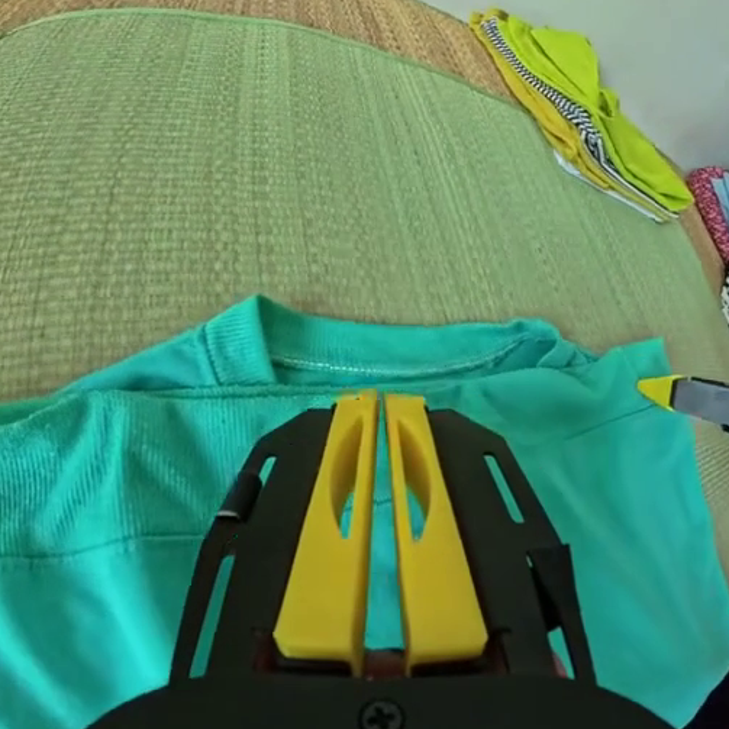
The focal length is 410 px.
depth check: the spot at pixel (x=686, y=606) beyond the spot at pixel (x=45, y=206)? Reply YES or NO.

YES.

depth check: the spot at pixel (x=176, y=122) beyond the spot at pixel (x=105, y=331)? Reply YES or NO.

YES.

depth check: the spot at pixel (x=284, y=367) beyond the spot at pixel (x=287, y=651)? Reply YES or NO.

YES.

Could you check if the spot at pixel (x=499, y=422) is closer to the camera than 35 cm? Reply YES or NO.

YES.

